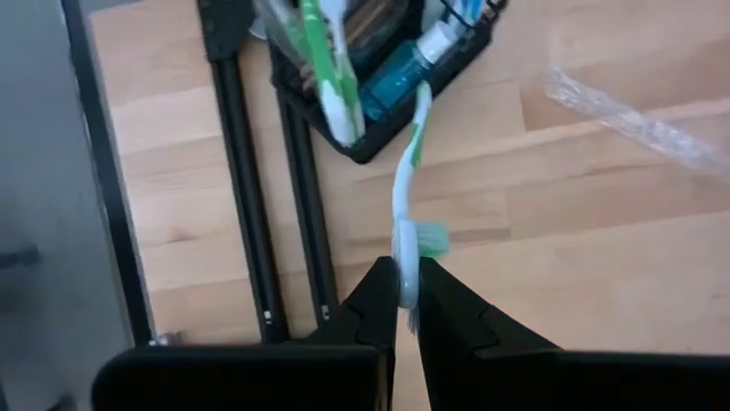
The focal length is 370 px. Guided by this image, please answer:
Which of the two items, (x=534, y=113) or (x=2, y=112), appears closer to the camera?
(x=534, y=113)

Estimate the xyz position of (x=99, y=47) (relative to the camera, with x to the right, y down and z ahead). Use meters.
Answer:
(-0.261, -0.157, 0.355)

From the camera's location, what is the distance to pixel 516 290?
335 mm

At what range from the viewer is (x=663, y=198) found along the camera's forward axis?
1.032ft

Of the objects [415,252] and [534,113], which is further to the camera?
[534,113]

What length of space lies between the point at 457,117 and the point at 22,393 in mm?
1734

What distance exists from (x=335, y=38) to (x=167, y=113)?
9.43 inches

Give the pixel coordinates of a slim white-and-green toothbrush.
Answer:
(407, 171)

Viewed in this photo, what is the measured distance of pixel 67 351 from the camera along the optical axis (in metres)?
1.236

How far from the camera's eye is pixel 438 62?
27.1cm

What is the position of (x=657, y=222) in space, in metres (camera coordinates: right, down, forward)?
(0.251, 0.011, 0.317)

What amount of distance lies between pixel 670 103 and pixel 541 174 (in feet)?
0.390

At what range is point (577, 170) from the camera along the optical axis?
32.0 cm

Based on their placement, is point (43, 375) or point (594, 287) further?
point (43, 375)

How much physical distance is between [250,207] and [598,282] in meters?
0.320

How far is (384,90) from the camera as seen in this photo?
0.288m

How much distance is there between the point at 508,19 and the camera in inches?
12.40

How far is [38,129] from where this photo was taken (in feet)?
4.001
